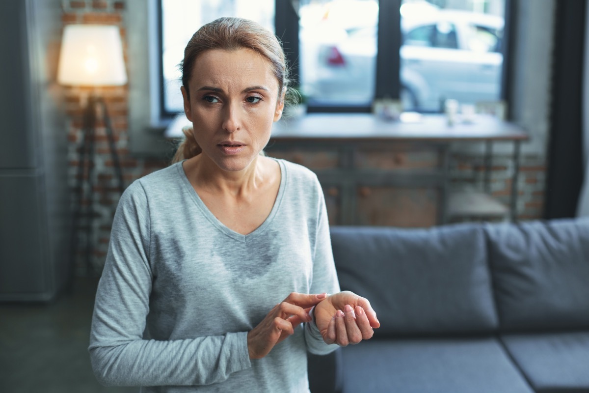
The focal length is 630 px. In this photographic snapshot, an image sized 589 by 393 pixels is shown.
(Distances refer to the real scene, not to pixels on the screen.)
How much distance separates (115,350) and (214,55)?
1.75 feet

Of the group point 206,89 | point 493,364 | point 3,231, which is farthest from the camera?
point 3,231

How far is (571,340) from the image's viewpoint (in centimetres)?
232

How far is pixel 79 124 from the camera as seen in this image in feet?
12.9

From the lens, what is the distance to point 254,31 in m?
1.10

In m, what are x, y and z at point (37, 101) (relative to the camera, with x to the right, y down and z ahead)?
(-1.37, -0.50, 3.37)

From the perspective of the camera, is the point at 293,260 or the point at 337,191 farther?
the point at 337,191

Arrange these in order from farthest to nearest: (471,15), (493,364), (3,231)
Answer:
1. (471,15)
2. (3,231)
3. (493,364)

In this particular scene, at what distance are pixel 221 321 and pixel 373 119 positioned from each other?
2.96 m

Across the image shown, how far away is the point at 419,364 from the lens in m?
2.16

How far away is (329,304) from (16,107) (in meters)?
2.73

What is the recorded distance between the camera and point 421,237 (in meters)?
2.39

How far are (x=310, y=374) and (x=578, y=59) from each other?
9.17ft

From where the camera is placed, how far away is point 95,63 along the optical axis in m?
3.50

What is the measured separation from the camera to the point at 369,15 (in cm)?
409

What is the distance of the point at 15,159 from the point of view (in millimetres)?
3357

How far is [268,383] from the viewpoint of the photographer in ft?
3.89

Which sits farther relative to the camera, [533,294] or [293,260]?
[533,294]

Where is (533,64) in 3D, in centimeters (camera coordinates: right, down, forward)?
(150, -83, 397)

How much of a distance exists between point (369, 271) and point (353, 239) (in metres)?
0.13

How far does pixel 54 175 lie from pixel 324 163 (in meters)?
1.54

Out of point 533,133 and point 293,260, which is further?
point 533,133

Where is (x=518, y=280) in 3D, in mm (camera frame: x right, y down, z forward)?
(829, 312, 2352)
